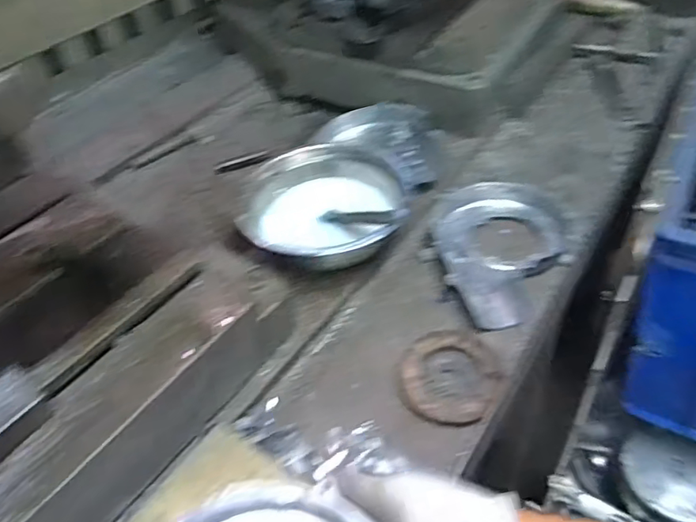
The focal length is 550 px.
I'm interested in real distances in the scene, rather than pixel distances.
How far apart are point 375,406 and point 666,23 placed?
97.3cm

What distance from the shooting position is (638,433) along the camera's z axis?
730 millimetres

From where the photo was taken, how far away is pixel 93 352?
0.451 metres

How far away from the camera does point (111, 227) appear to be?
0.571 meters

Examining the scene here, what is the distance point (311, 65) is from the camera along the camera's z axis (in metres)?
0.827

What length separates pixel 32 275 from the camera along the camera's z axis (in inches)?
19.53

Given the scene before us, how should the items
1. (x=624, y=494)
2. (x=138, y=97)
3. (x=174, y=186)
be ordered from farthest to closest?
(x=138, y=97) → (x=174, y=186) → (x=624, y=494)

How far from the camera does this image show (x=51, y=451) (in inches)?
15.34

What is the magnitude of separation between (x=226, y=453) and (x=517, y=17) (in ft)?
2.601

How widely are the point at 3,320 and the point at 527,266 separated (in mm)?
496

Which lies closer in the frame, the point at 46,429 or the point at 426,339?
the point at 46,429

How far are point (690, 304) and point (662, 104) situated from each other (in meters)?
0.413

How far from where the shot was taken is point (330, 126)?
2.601 ft

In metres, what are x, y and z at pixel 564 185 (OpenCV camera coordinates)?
(0.297, -0.105, 0.765)

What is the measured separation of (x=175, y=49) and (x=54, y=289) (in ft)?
2.638

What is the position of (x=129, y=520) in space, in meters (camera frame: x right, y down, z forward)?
(-0.168, 0.197, 0.428)

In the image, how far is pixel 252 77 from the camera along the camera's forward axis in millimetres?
993

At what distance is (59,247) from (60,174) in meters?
0.255

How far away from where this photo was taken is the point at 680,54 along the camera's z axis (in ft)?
3.046

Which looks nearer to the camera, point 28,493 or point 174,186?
point 28,493

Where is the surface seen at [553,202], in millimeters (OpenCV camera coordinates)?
(244, -70, 663)

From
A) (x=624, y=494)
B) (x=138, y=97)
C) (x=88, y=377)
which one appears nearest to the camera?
(x=88, y=377)
